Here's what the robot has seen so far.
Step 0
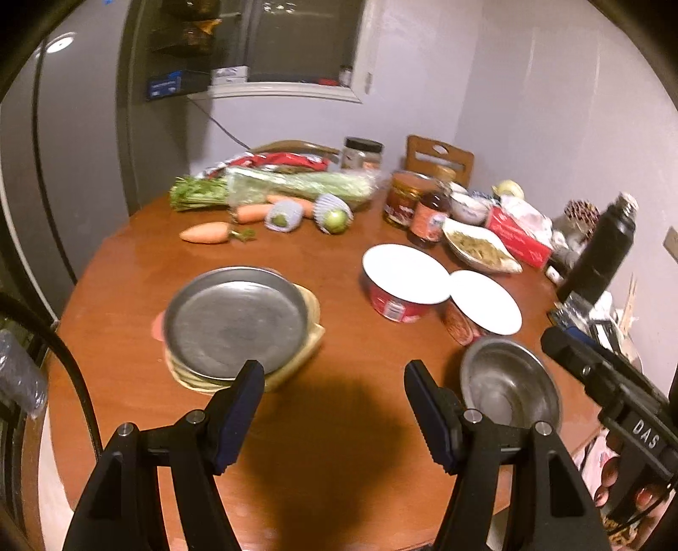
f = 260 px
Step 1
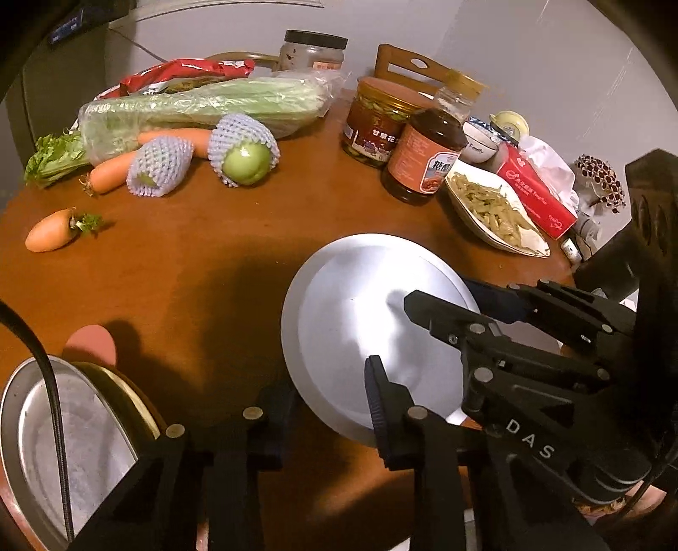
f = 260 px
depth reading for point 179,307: 0.148 m.
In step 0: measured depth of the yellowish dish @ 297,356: 0.192 m.
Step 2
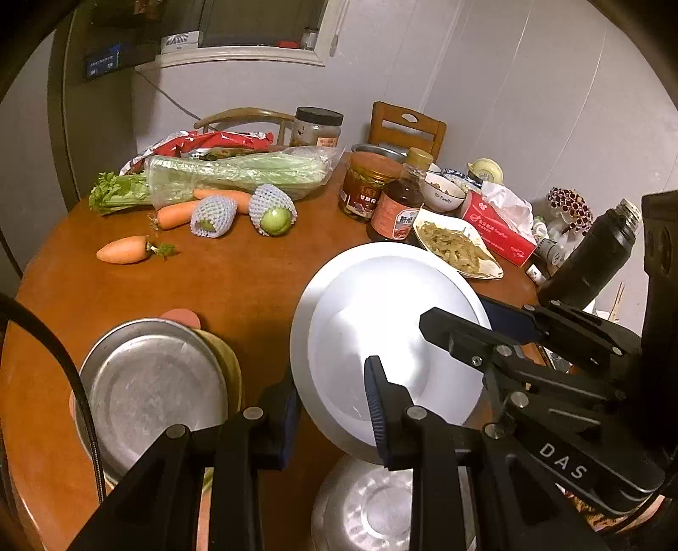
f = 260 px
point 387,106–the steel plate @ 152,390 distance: 1.276 m.
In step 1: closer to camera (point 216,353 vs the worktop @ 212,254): Point 216,353.
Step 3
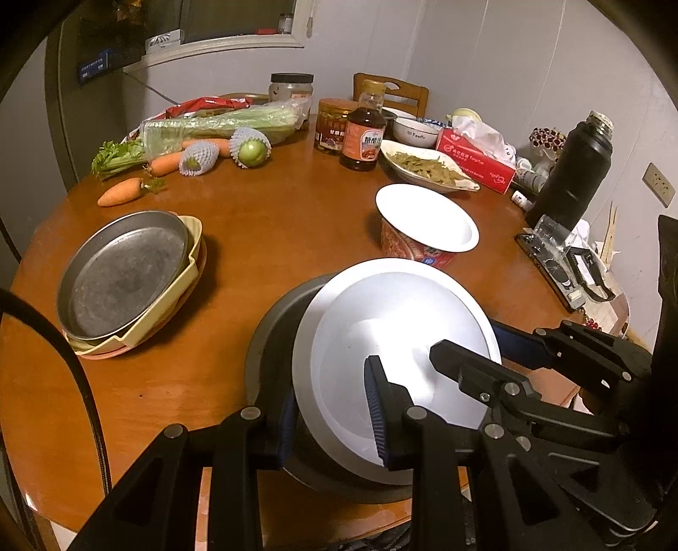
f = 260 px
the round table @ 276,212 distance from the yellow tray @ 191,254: 0.147 m.
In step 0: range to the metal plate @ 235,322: 0.239 m.
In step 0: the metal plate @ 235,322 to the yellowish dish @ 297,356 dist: 0.085 m.
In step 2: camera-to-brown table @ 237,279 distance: 0.281 m.
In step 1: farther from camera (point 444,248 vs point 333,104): Point 333,104.
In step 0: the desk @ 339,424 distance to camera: 0.207 m.
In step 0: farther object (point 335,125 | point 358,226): Point 335,125.
